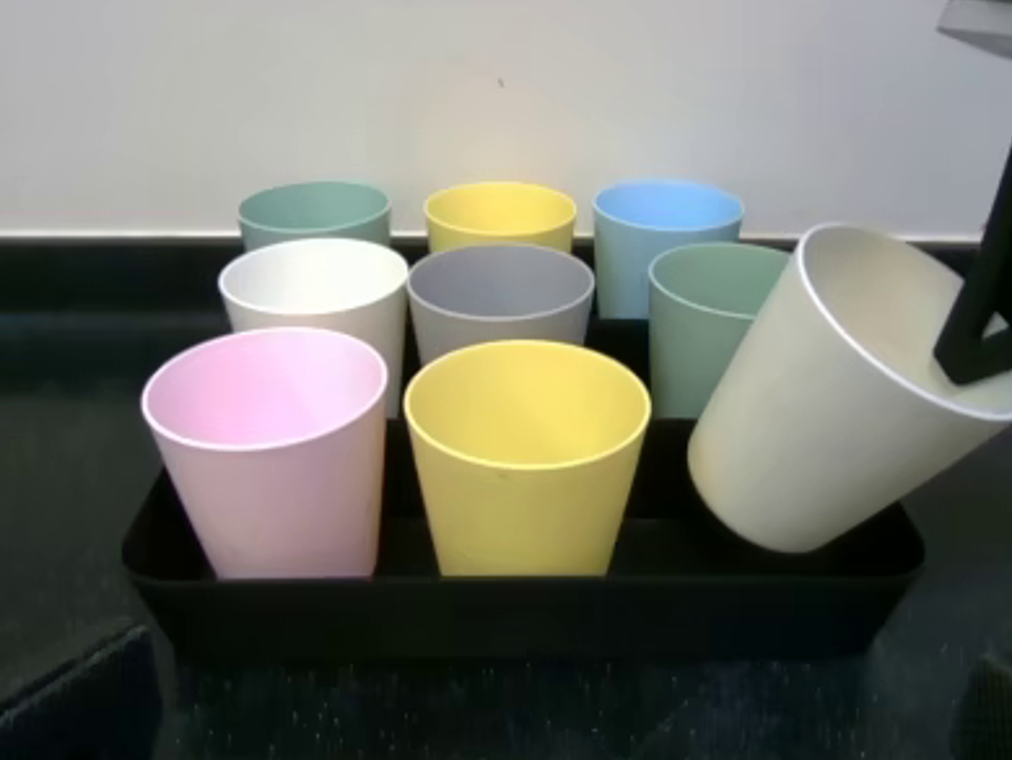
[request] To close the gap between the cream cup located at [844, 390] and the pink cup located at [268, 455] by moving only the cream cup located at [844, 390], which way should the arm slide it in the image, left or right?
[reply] left
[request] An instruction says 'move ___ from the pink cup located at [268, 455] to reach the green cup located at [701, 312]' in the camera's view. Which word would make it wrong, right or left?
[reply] left
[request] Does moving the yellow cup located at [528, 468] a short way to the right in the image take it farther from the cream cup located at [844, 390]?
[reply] no
